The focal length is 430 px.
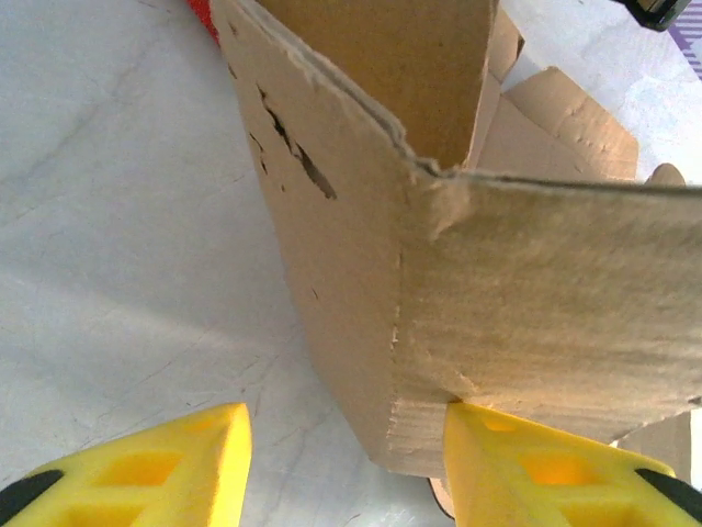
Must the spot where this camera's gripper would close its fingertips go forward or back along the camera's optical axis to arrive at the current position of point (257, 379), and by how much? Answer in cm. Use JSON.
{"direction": "forward", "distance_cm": 11.3}

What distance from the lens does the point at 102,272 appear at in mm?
192

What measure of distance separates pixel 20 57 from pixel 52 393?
0.524 ft

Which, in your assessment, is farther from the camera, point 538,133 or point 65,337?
point 538,133

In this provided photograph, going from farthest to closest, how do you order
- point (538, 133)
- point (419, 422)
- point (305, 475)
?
point (538, 133) > point (305, 475) > point (419, 422)

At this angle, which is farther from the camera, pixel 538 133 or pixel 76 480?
pixel 538 133

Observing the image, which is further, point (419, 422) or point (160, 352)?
point (160, 352)

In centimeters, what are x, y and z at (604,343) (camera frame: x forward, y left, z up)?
(6.9, -4.2, -1.3)

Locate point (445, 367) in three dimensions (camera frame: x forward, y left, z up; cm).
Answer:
(8.1, -1.9, -1.9)

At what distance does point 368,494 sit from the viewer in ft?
0.69

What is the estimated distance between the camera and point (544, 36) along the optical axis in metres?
0.40

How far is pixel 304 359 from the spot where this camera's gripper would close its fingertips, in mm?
127

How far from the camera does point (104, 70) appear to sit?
8.67 inches

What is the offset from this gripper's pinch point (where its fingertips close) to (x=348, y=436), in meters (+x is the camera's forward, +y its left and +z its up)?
(0.122, -0.001, -0.050)

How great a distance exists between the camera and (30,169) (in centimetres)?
19.2

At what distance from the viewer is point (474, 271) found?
0.06 m

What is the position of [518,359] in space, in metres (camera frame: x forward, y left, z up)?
(0.076, -0.031, -0.017)

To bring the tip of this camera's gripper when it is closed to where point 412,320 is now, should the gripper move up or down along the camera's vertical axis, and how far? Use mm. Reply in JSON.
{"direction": "up", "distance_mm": 26}

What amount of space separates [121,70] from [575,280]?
0.807 feet

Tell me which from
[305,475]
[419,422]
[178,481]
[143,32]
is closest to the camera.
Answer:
[178,481]

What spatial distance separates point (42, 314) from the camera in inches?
7.00

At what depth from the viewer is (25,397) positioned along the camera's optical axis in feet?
0.55

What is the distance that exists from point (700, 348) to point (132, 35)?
27.6 centimetres

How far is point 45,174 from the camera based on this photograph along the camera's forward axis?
194 millimetres

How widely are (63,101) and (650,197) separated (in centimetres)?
24.5

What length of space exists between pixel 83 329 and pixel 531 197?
7.56 inches

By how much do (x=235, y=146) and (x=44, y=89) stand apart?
3.63 inches
